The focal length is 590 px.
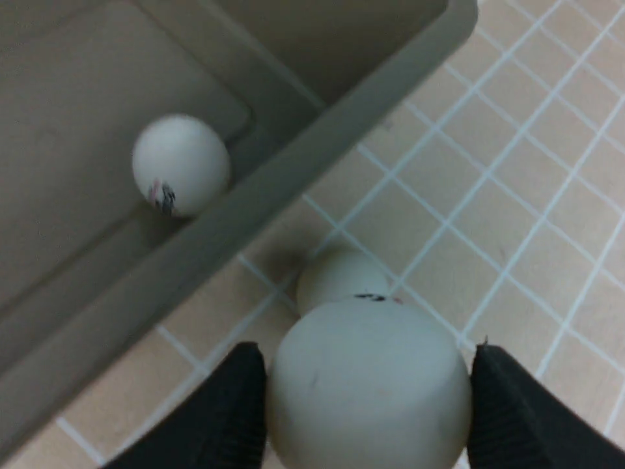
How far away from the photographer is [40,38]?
299 millimetres

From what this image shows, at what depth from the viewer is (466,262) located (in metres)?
0.305

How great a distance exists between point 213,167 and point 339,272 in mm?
69

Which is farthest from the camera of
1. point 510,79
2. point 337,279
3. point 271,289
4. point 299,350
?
point 510,79

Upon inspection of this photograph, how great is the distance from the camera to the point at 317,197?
11.83 inches

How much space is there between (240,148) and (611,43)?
12.34 inches

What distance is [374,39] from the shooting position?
289 mm

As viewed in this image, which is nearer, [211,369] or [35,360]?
[35,360]

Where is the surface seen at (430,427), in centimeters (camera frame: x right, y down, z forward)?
(2.0, 3.3, 9.8)

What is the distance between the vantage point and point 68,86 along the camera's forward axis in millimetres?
291

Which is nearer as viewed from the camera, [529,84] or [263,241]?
[263,241]

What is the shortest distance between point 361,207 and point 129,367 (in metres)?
0.135

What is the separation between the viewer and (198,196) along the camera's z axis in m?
0.249

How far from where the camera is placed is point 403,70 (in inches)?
8.82

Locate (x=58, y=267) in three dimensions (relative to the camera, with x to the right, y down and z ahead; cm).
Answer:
(-10.3, 1.4, 24.9)

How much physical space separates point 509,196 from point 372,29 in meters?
0.125

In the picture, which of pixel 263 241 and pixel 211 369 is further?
pixel 263 241

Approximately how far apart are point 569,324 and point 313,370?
240 mm

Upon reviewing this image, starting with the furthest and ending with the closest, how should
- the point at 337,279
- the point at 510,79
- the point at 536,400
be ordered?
the point at 510,79 > the point at 337,279 > the point at 536,400

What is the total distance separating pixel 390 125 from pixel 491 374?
0.830 feet

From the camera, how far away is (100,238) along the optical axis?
0.259m

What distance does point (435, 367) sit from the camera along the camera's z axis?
0.103 metres

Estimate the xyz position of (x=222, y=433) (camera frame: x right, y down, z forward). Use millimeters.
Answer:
(-13, 29, 87)
